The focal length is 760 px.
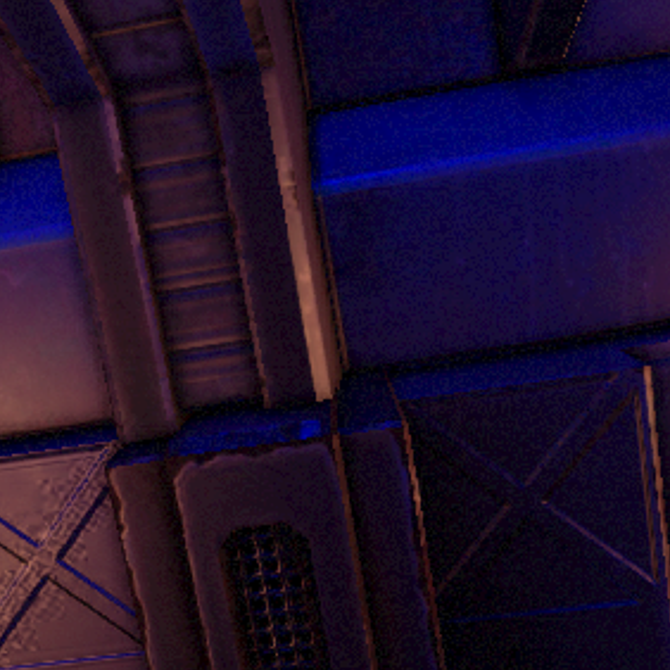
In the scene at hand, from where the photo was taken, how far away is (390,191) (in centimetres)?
132

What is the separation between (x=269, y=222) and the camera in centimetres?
106

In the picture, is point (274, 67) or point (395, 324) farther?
point (395, 324)

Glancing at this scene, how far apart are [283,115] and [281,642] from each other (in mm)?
749

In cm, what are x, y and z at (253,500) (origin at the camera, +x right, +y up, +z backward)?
(-11, -22, -100)

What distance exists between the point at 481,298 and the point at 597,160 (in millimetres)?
307

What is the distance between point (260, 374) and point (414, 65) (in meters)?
0.72

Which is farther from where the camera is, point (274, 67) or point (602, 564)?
point (602, 564)

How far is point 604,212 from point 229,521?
83cm

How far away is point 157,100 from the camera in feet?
3.55

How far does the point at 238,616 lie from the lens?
3.52 feet

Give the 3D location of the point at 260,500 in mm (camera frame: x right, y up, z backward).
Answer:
(-99, -218, -1003)

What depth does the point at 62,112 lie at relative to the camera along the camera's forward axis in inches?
41.4

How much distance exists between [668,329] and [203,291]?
31.9 inches

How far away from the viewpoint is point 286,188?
41.6 inches

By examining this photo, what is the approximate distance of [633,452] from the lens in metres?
1.13

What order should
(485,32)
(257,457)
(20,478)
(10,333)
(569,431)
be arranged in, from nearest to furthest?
1. (257,457)
2. (569,431)
3. (20,478)
4. (10,333)
5. (485,32)

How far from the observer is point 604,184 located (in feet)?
4.35

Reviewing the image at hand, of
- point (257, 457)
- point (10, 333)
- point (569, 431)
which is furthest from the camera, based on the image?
point (10, 333)

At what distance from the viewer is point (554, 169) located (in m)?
1.31

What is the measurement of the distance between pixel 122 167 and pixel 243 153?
0.57ft

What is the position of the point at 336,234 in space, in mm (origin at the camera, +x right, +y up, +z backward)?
(1, 177, -1331)

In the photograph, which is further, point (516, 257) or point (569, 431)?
point (516, 257)
